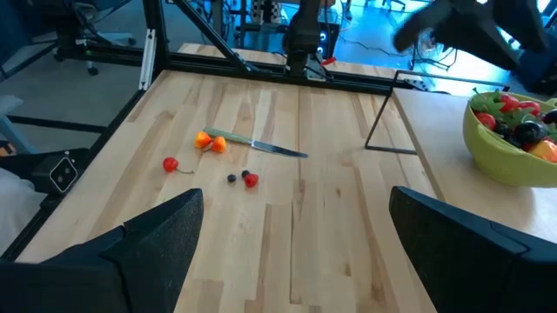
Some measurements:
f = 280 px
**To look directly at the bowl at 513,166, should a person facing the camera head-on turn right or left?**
Left

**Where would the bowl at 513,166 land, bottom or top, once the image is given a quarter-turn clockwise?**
Bottom

